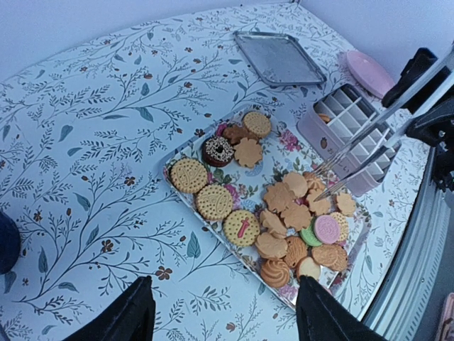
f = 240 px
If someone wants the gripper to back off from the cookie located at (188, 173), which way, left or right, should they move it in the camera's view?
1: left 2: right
2: right
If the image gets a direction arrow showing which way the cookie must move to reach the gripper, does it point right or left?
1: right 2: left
1: right
